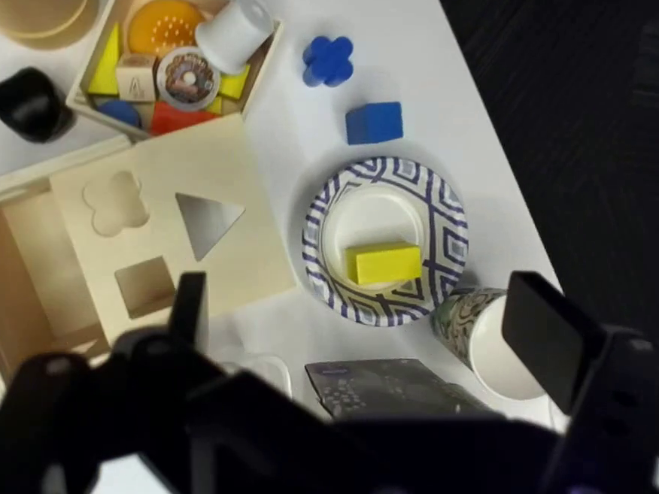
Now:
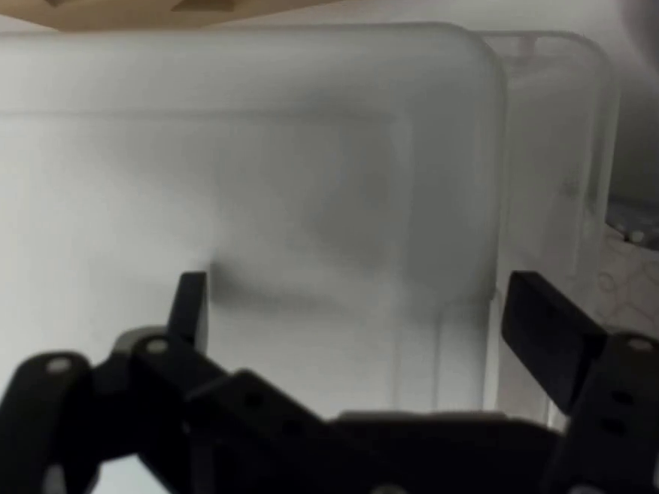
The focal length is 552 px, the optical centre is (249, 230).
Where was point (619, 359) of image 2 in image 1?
on the gripper
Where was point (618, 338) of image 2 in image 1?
on the gripper
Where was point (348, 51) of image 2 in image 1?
hidden
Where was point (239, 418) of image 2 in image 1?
on the gripper
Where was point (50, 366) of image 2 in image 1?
on the gripper
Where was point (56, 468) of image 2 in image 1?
on the gripper
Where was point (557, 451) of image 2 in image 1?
on the gripper
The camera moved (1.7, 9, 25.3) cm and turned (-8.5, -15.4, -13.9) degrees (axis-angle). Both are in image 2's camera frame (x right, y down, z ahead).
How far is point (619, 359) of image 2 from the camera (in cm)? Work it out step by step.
Match in image 1: it moves with the camera, so can't triangulate
Estimated depth ~ 10.9 cm
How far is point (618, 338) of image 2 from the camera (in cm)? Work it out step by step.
Match in image 1: it moves with the camera, so can't triangulate
Estimated depth ~ 11.9 cm
